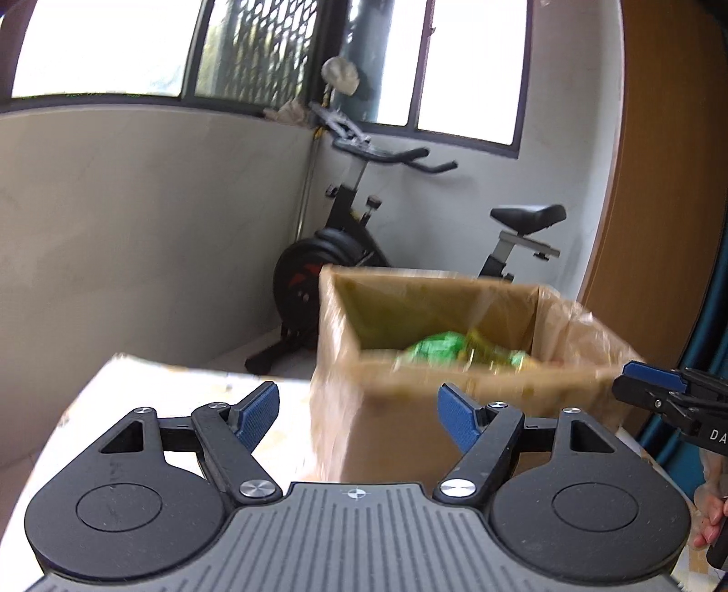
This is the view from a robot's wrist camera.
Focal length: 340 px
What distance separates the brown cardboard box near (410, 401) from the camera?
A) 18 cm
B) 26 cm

A)

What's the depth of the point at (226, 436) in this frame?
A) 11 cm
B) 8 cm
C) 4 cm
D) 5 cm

B)

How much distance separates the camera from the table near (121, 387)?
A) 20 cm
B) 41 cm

B)

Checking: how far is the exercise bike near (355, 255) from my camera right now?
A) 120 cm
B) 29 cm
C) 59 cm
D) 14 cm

A)

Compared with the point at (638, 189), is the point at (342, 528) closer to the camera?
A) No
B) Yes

B)

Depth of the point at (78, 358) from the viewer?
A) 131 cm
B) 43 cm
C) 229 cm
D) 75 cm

D)

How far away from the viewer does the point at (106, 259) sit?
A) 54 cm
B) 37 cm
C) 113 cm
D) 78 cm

D)

